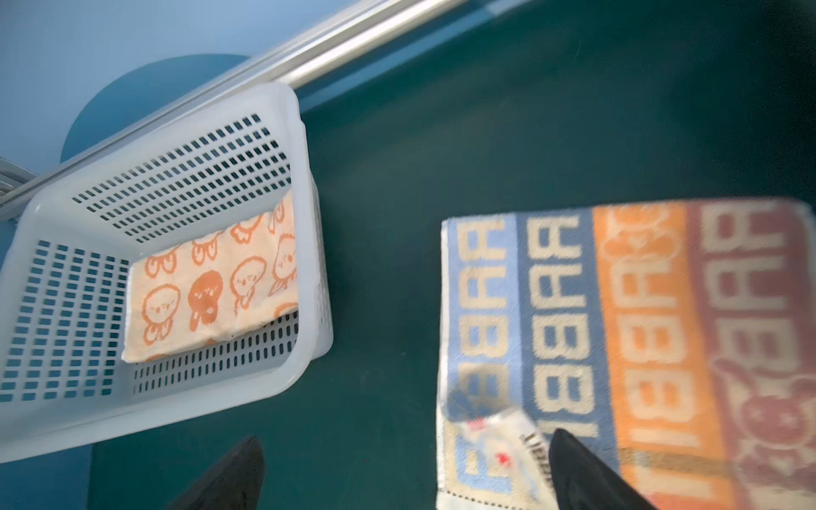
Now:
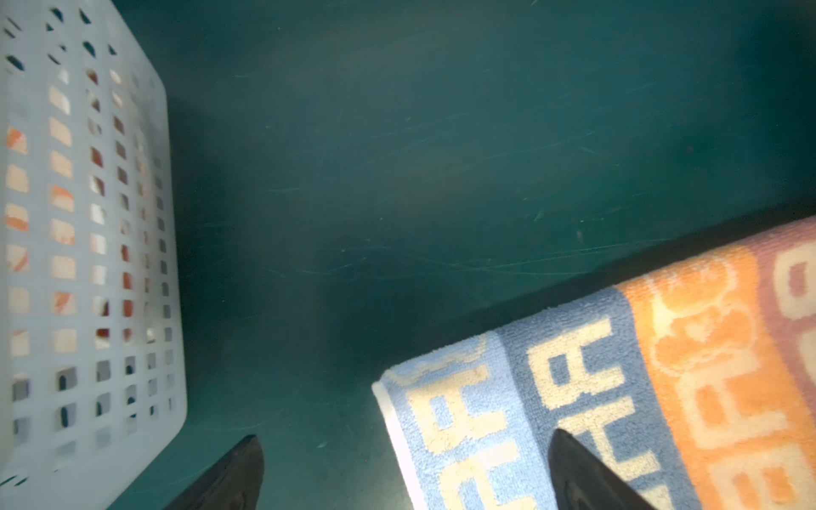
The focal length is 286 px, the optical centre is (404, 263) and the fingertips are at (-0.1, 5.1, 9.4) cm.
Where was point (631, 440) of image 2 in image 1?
[573, 287]
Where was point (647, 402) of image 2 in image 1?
[590, 270]
